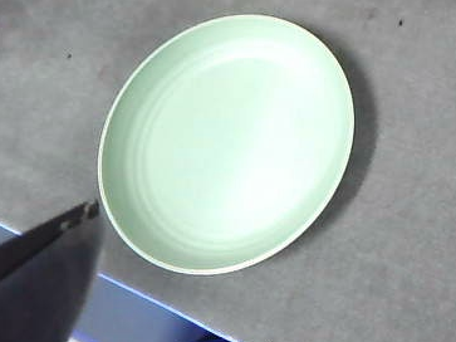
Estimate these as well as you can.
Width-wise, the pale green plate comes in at 19.8 centimetres.
